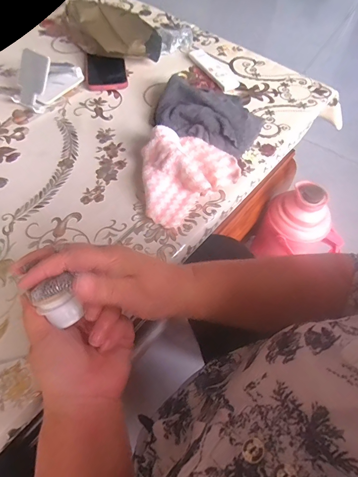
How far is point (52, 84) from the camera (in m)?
0.552
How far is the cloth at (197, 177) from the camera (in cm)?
48.6
